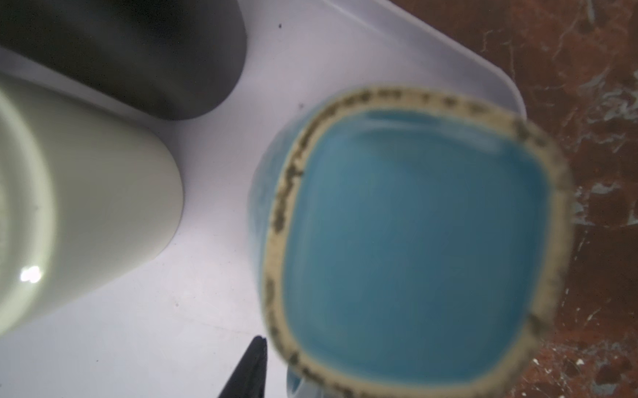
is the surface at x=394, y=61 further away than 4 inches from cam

yes

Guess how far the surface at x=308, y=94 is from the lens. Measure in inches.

roughly 5.5 inches

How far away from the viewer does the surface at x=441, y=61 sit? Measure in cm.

roughly 14.2 centimeters

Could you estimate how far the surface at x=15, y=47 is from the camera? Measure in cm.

roughly 6.0 centimeters

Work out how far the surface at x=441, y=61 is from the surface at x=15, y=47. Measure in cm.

roughly 17.0 centimeters

